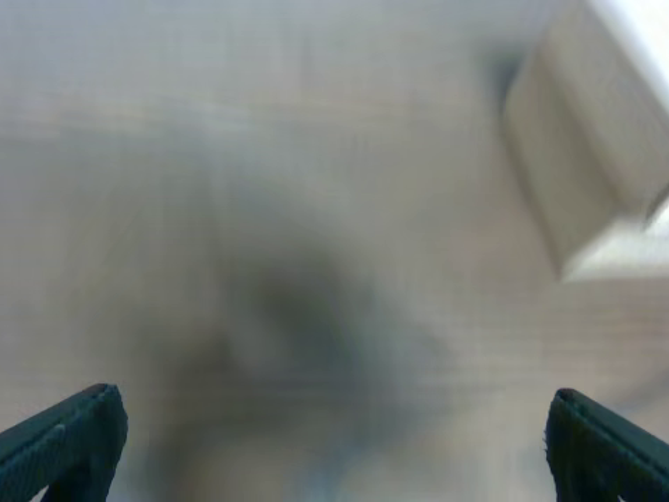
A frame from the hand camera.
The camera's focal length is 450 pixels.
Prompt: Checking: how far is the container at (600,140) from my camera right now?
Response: 221 millimetres

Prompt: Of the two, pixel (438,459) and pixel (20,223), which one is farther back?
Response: pixel (20,223)

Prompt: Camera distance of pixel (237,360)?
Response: 213 millimetres

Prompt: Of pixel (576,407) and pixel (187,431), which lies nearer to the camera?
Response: pixel (576,407)

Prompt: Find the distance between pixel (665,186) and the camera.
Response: 186 millimetres

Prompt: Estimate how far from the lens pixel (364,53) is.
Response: 330 millimetres

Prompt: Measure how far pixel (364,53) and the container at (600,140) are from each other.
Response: 178 millimetres

